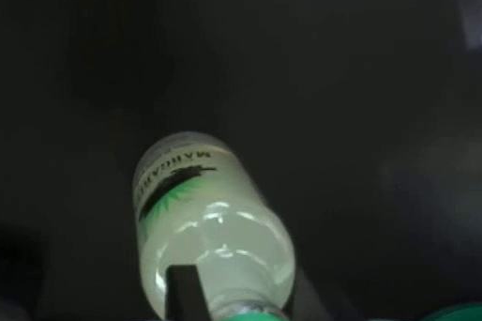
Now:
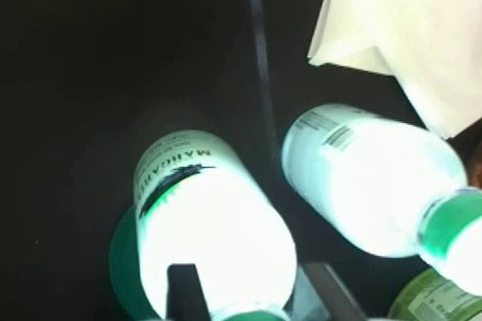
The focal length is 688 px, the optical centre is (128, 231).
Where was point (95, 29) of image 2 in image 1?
[345, 185]
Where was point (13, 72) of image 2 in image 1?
hidden
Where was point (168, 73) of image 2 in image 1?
[425, 212]
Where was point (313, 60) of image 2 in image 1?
out of view
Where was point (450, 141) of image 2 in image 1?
out of view
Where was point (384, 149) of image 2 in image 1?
out of view
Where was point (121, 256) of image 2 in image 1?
out of view
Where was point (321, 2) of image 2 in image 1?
out of view
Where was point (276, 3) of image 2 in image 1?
out of view
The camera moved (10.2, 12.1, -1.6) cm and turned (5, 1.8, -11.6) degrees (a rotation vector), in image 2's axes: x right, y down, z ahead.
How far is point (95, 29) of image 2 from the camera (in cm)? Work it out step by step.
In image 1: (345, 185)
Lens distortion: small
With the camera's turn undone = (345, 185) rotated by (-5, -1.8, 11.6) degrees = (320, 287)
Parallax in y = 287 - 29 = 258 px
Pixels from centre = 287 - 231 = 56 px
Depth = (focal length * move down - pixels from centre * move ahead) / parallax = (688 * 12.1 - 56 * (-1.6)) / 258 = (8324.8 - (-89.6)) / 258 = 8414.4 / 258 = 32.6 cm
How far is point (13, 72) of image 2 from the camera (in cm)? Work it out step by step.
In image 1: hidden, so can't triangulate
Estimated depth ≈ 33.2 cm
